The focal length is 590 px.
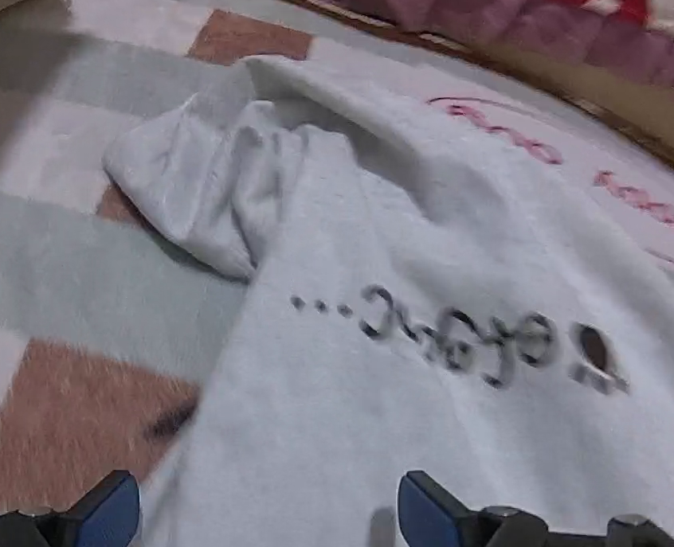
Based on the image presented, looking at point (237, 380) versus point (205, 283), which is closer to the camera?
point (237, 380)

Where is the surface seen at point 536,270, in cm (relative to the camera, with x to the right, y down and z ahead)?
(8.4, -0.3, 24.1)

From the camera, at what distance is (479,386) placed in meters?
0.218

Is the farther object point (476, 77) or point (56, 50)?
point (476, 77)

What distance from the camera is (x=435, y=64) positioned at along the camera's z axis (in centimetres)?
39.4

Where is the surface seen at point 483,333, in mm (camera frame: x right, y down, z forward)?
(58, 22, 228)

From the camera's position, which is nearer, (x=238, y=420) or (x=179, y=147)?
(x=238, y=420)

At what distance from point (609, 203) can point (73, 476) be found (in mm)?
347

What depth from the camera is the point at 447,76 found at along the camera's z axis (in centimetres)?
39.0

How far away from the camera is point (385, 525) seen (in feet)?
0.568

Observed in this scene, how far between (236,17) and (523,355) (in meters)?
0.279

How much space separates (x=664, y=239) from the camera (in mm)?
365

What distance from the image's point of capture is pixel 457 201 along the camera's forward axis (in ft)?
0.820

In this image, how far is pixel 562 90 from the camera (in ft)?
1.392

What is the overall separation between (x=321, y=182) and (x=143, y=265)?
0.260ft

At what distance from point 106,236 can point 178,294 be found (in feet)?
0.135

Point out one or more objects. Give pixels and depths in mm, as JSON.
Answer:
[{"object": "white sweatshirt", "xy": [456, 330], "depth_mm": 227}]

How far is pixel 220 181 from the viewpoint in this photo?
249 mm
